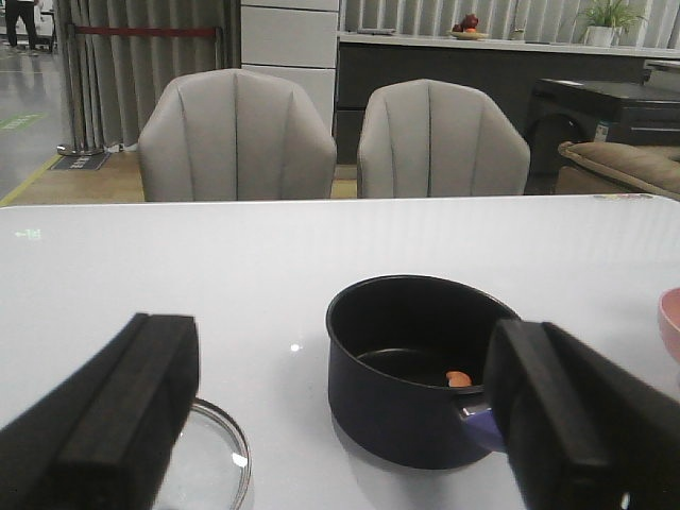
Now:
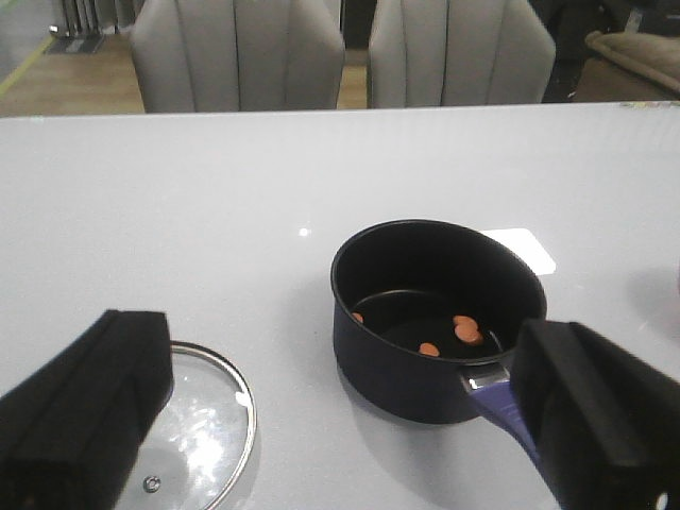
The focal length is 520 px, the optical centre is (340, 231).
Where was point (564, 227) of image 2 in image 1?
[550, 296]
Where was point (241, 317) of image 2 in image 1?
[237, 374]
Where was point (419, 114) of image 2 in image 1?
[406, 203]
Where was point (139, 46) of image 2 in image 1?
[146, 147]
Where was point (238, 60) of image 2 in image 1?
[237, 163]
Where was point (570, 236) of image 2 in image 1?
[555, 303]
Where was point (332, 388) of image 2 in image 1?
[328, 439]
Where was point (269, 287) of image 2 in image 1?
[265, 347]
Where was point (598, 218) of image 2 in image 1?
[581, 288]
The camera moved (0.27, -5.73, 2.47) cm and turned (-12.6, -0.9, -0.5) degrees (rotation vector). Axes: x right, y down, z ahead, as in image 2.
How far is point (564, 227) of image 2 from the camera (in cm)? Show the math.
Match in image 1: (550, 296)
Lens distortion: small
With the camera's turn undone = (550, 296) rotated by (12.6, 0.9, 0.5) degrees = (559, 183)
Parallax in y = 183 − 227 = -44 px
Pixels from centre = 183 − 231 = -48 px
Depth = (focal length × move down − pixels from centre × move ahead) / parallax = (520 × (-5.73) − (-48) × 2.47) / (-44) = (-2979.6 − (-118.56)) / (-44) = -2861.04 / (-44) = 65.0 cm
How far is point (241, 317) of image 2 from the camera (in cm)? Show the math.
Match in image 1: (237, 374)
Lens distortion: small
With the camera's turn undone = (237, 374) rotated by (12.6, 0.9, 0.5) degrees = (248, 255)
Parallax in y = 255 − 317 = -62 px
Pixels from centre = 255 − 231 = 24 px
Depth = (focal length × move down − pixels from centre × move ahead) / parallax = (520 × (-5.73) − 24 × 2.47) / (-62) = (-2979.6 − 59.28) / (-62) = -3038.88 / (-62) = 49.0 cm
